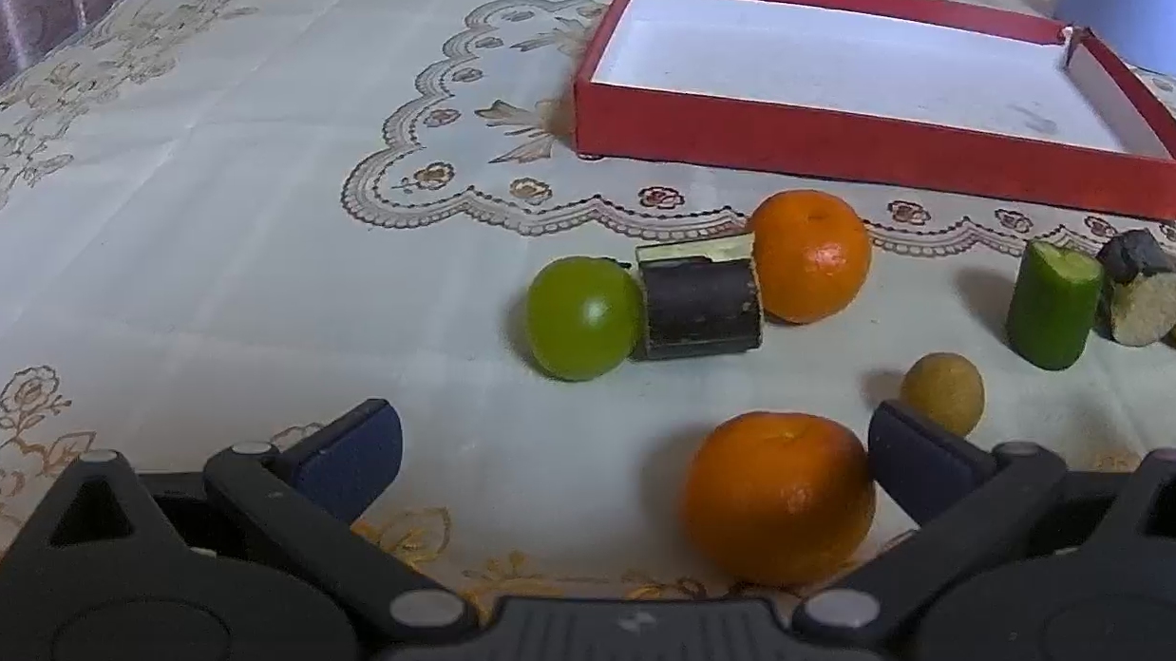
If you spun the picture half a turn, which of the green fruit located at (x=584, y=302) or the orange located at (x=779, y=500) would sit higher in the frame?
The orange
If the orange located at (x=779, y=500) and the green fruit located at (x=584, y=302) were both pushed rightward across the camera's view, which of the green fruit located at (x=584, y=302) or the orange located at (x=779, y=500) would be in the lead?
The orange
